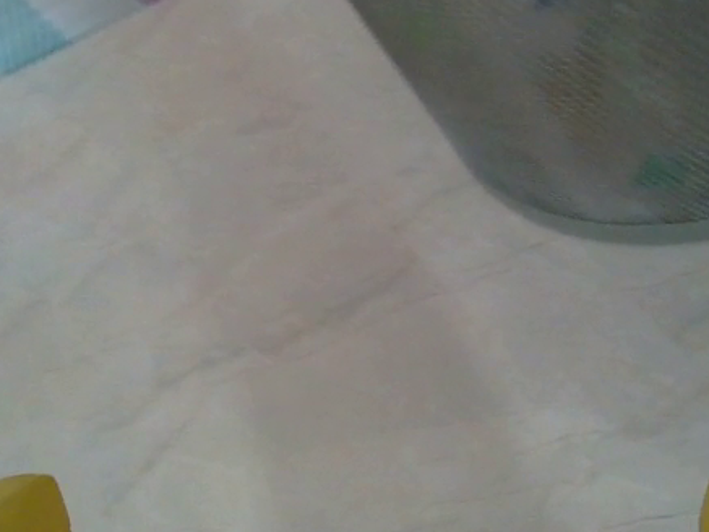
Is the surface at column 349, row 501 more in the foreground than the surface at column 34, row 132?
Yes

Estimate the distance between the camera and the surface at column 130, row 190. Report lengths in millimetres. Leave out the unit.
433

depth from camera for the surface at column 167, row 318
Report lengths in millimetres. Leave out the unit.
362

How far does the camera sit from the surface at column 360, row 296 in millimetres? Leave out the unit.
309

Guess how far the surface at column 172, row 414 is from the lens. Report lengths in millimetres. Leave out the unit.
330

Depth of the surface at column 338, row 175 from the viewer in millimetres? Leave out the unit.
351

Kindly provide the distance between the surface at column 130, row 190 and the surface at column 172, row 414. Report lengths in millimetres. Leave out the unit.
173

